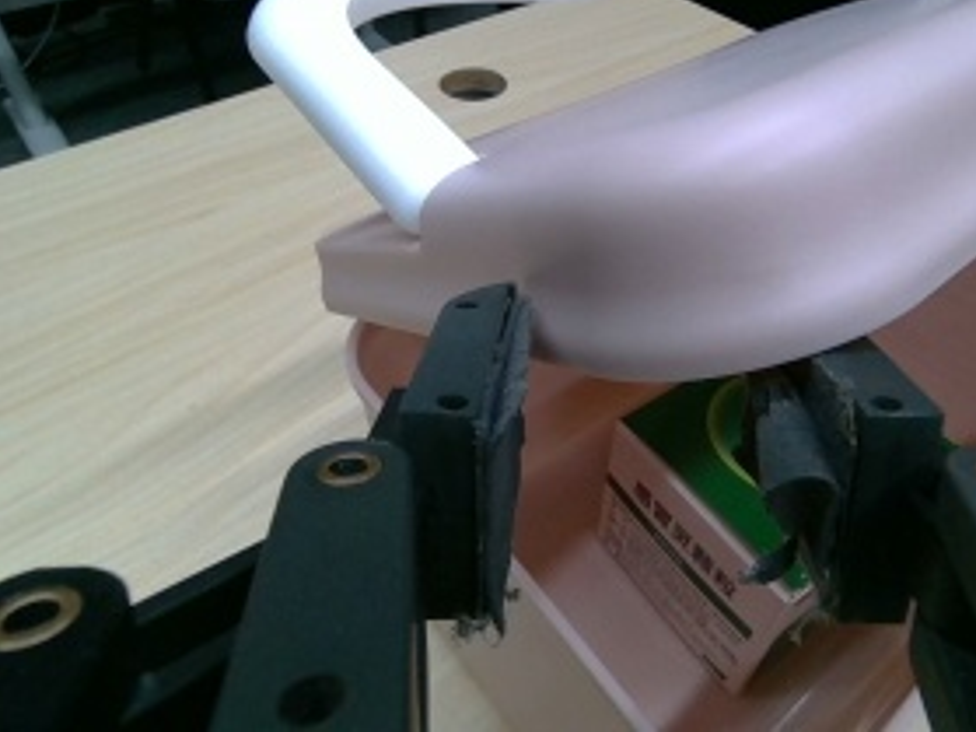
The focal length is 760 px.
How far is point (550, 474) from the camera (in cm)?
31.6
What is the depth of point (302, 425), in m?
0.333
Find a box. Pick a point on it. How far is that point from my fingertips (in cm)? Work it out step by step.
Where the fingertips would meet: at (635, 362), depth ≈ 11.4 cm
Box: at (687, 530), depth ≈ 23.6 cm
Ahead = object depth - fingertip depth = 23.6 - 11.4 = 12.2 cm
Right of the fingertips ≈ 2.7 cm
Down from the fingertips ≈ 6.0 cm
Straight-line distance = sqrt(ahead^2 + right^2 + down^2) = sqrt(12.2^2 + 2.7^2 + 6.0^2) = 13.9 cm
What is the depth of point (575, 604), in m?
0.283
